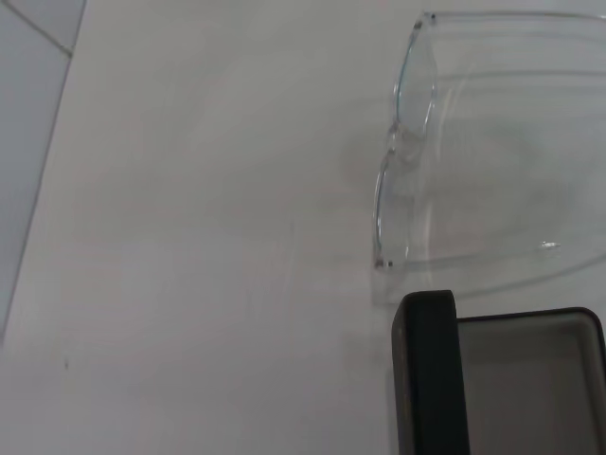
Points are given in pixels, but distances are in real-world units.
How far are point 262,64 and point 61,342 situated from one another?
0.879 ft

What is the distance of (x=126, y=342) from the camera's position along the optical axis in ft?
1.422

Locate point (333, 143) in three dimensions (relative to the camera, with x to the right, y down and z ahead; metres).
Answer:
(0.026, -0.060, 0.400)

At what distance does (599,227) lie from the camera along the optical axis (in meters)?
0.339

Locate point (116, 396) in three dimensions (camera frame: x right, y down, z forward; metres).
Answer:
(-0.131, 0.121, 0.425)

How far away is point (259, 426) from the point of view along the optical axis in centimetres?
36.6

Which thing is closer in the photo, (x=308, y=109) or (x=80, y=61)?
(x=308, y=109)

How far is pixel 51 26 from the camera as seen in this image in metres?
0.503

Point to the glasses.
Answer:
(473, 142)

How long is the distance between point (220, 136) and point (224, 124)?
0.41 inches

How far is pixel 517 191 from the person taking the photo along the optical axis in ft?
1.187

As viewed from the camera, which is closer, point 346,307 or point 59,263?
point 346,307

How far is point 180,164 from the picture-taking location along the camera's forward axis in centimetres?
45.1

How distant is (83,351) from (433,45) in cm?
34.5

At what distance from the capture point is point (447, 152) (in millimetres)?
385

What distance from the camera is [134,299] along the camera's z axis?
1.437ft

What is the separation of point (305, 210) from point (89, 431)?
8.88 inches
